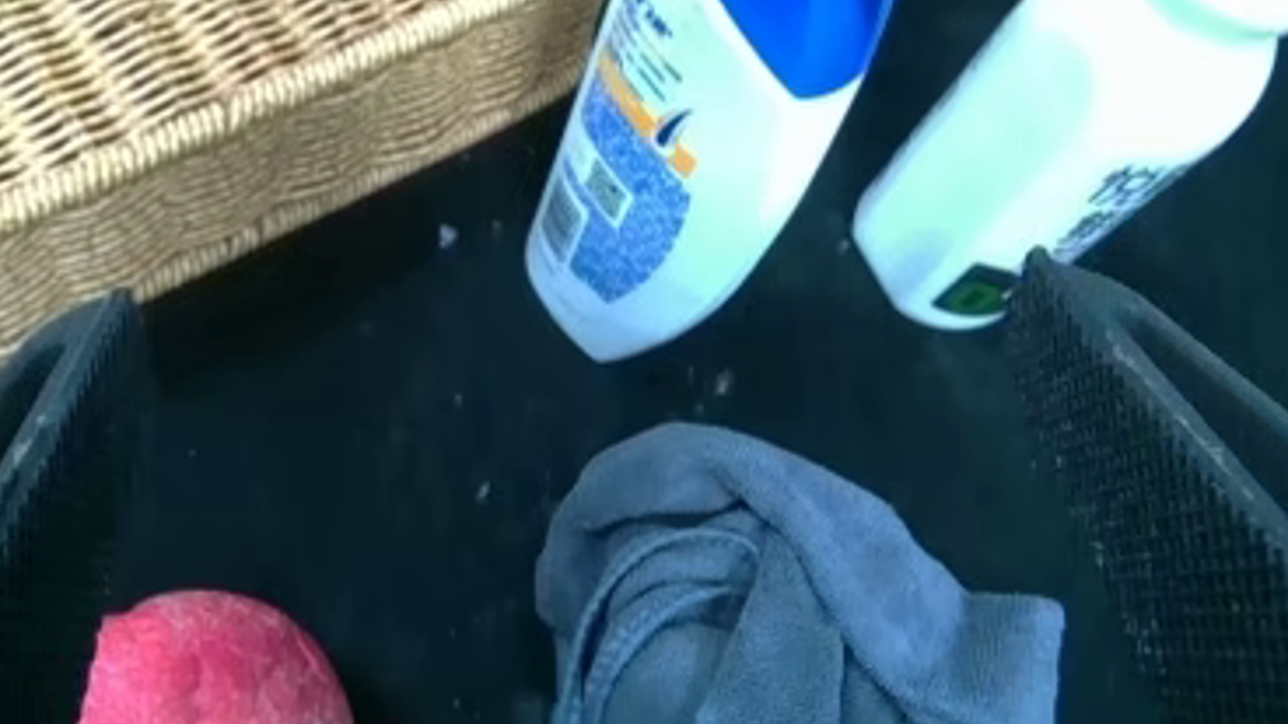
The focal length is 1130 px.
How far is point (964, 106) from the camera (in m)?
0.29
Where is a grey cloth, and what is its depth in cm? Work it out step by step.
Location: (806, 690)
Edge pixels: (560, 695), (1053, 681)
Apparent span = √((1053 − 560)² + (695 − 681)²) = 493 px
True span ≈ 10.7 cm
Depth = focal length × true span / apparent span = 1130 × 10.7 / 493 = 24.5 cm
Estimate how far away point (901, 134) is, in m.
0.38
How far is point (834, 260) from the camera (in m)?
0.35
